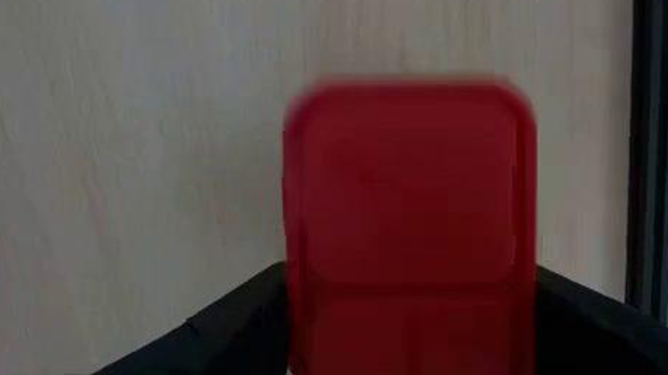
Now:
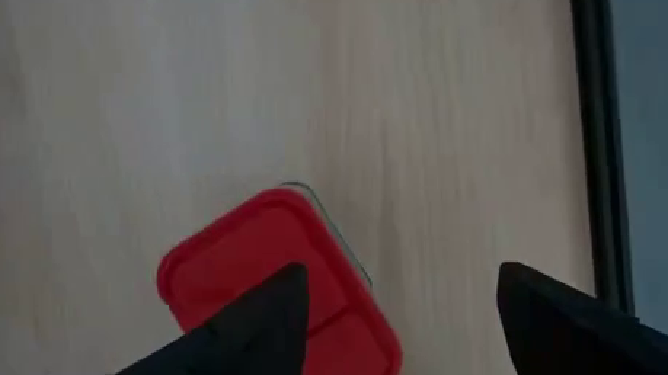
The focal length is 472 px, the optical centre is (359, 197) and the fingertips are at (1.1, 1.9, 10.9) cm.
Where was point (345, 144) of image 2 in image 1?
[351, 50]
